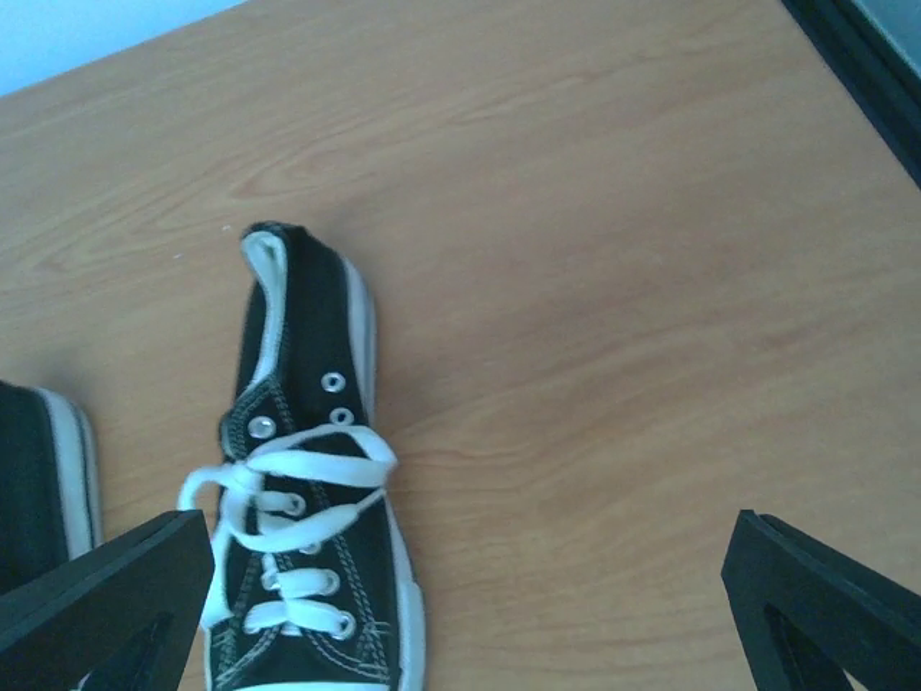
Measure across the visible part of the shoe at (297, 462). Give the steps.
True size: about 8.4 cm
Edges: (186, 480), (388, 449)
Size in pixels = sqrt((388 - 186)^2 + (480 - 449)^2) = 204 px
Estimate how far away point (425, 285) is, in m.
0.305
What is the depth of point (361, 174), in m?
0.345
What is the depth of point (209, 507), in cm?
27.9
